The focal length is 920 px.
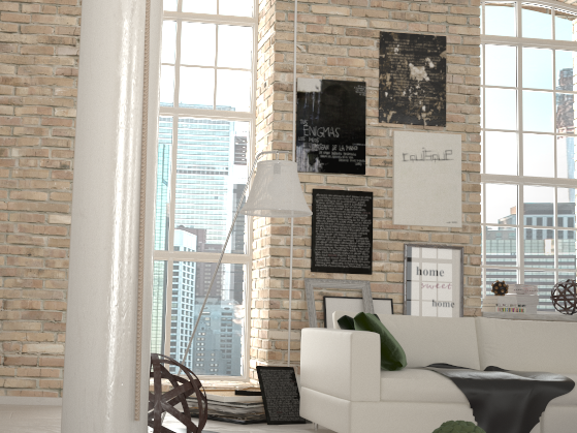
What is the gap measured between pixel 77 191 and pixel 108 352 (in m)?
0.45

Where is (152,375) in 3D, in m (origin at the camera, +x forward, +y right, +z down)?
(4.57, -0.68, 0.80)

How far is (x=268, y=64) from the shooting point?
783 cm

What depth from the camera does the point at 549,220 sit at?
29.2ft

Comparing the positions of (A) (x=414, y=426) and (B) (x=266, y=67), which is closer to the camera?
(A) (x=414, y=426)

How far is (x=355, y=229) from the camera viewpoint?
25.1 feet

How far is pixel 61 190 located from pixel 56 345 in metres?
1.21

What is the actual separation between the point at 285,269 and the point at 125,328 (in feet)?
16.6

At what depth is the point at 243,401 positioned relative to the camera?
6.43 m

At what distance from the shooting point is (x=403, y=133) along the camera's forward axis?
7.84 metres

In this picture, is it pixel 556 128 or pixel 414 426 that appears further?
pixel 556 128

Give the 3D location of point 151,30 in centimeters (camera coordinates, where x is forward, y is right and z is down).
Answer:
(257, -39, -53)

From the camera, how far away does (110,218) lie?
246 cm

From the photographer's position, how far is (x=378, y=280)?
769 centimetres

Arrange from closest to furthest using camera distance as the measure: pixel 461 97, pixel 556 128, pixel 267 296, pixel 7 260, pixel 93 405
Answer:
pixel 93 405 < pixel 7 260 < pixel 267 296 < pixel 461 97 < pixel 556 128

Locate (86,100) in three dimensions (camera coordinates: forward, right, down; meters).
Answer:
(2.52, -0.56, -0.32)

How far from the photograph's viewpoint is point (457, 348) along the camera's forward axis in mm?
6349

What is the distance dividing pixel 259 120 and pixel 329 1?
116 centimetres

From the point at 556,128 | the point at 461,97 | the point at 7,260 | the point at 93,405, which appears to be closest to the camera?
the point at 93,405

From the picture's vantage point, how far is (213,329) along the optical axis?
8.00 metres

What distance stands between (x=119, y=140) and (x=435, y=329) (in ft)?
13.9

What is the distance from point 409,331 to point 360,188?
5.73 feet

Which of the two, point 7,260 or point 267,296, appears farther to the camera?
point 267,296
